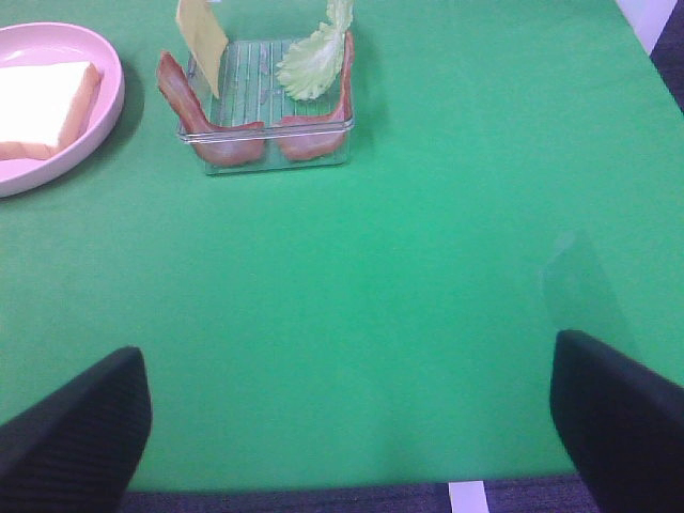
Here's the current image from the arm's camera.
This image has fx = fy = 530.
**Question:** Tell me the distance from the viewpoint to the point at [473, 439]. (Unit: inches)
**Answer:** The camera is 12.3in from the point at [473, 439].

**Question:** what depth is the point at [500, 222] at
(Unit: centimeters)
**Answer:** The point at [500, 222] sits about 39.5cm away.

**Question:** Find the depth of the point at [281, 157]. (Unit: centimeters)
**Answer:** 42.9cm from the camera.

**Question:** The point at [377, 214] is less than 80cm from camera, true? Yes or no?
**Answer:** Yes.

